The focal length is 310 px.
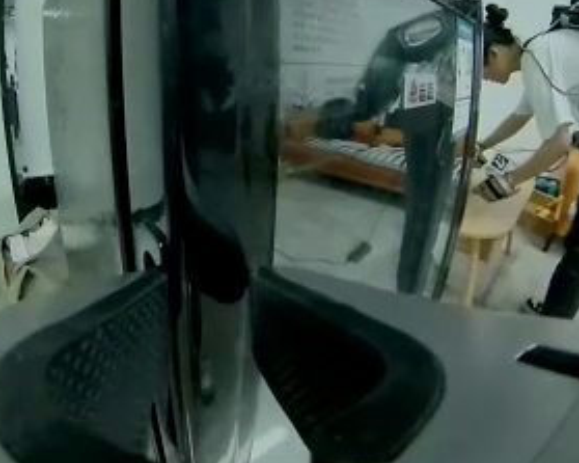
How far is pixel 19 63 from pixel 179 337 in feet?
2.784

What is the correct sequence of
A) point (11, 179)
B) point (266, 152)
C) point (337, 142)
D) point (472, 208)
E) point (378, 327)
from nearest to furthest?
point (378, 327) → point (266, 152) → point (337, 142) → point (11, 179) → point (472, 208)

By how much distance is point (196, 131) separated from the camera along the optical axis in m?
0.082

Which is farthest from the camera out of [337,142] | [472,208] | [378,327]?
[472,208]

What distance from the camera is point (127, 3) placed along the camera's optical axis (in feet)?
0.225

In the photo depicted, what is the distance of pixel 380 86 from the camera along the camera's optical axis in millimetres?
139

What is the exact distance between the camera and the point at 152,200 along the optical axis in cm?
9.2

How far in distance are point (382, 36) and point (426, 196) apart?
0.119m

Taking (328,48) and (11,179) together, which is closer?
(328,48)

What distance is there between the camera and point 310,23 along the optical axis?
3.90 inches

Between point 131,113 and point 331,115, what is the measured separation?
3.05 inches

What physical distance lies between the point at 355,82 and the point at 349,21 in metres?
0.026

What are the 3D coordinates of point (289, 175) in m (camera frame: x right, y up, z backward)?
(0.000, 0.020, -0.118)

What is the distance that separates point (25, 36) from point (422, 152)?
0.881 m

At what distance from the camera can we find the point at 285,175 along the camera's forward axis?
0.116 meters

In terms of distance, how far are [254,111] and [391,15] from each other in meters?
0.095

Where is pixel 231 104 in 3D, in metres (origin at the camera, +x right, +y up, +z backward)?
(-0.016, 0.037, -0.087)

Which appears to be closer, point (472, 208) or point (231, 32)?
point (231, 32)

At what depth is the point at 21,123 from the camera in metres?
0.582

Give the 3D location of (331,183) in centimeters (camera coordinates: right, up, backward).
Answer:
(1.8, 2.0, -13.6)

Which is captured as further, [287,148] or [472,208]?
[472,208]

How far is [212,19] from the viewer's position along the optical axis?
0.234 feet

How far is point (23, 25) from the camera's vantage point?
1.544 ft
